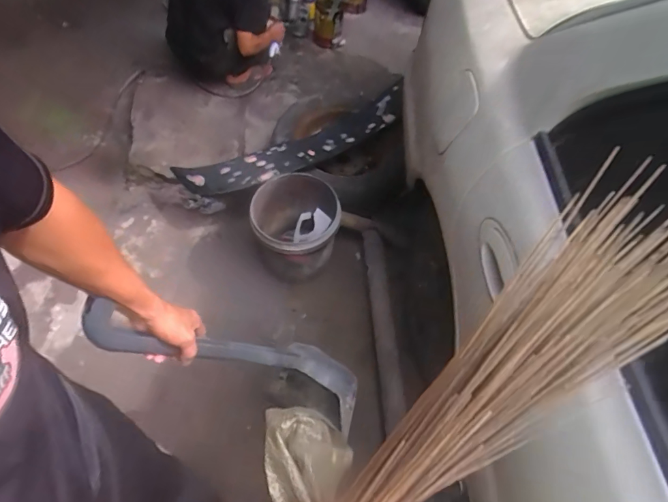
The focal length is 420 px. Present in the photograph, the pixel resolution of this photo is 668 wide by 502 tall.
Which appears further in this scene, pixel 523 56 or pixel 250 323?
pixel 250 323

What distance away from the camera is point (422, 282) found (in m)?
1.25

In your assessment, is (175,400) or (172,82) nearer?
(175,400)

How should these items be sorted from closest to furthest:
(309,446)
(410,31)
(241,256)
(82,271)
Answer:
(309,446) < (82,271) < (241,256) < (410,31)

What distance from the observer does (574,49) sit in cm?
79.4

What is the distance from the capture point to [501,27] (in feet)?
3.22

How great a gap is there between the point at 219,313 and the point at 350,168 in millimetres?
762

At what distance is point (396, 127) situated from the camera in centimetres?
157.5

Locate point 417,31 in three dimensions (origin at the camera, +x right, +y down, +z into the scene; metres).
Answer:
(0.473, -1.245, 2.356)

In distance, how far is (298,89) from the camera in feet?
6.71

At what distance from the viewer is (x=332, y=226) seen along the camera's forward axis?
1.36m

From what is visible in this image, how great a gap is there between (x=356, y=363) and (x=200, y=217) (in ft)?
2.84

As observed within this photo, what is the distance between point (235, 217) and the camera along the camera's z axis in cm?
167.0

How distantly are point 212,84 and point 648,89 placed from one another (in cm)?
185.9

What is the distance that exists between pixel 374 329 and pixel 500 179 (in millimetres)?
720

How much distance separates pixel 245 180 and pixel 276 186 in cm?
11.7

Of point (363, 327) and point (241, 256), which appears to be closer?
point (363, 327)

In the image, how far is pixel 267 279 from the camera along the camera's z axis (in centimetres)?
152.5

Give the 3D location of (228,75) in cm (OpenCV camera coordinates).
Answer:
(-49.8, -83.0, 196.6)

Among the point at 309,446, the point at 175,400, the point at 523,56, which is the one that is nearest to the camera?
the point at 309,446

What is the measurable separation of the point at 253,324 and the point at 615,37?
1.21 metres

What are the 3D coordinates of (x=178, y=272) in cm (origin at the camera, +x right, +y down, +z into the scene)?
(-56.7, 7.9, 152.2)

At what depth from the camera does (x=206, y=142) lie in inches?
66.58
